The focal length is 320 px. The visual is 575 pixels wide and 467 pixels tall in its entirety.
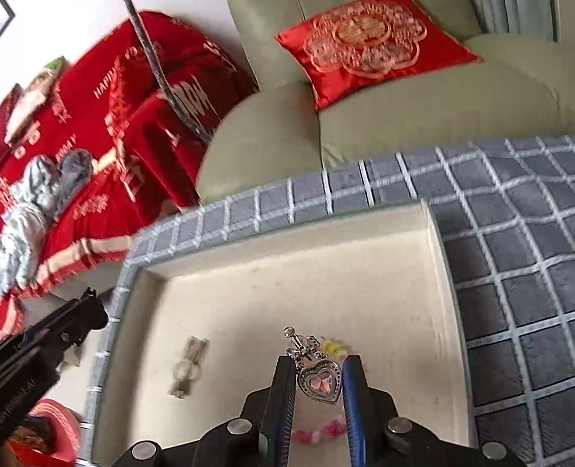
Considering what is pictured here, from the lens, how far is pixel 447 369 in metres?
0.16

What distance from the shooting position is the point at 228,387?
0.694ft

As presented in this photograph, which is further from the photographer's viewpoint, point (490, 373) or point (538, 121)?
point (538, 121)

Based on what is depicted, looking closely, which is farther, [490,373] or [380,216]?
[380,216]

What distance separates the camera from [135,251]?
40.1cm

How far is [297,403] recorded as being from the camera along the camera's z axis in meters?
0.18

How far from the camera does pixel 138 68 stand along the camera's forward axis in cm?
80.9

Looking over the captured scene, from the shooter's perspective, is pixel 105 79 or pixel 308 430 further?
pixel 105 79

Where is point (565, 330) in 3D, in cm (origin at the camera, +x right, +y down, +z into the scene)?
(17.7, 5.3, 13.5)

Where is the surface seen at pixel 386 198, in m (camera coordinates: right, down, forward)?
(0.089, -0.033, 0.275)

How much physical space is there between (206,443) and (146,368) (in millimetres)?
246

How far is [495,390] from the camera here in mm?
138

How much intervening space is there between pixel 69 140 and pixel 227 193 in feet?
4.22

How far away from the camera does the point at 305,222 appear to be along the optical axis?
0.815ft

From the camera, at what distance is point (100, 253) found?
3.075ft

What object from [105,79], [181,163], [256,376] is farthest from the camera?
[105,79]

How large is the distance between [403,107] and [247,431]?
598mm

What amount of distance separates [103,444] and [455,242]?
345 millimetres

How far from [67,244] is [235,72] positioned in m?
0.97

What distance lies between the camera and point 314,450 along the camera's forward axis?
158mm

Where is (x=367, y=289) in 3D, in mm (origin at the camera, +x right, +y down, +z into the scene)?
(57, 39, 219)

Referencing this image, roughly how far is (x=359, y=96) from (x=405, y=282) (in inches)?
21.35

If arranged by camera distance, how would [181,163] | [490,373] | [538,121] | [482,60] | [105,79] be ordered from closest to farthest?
[490,373], [538,121], [482,60], [181,163], [105,79]
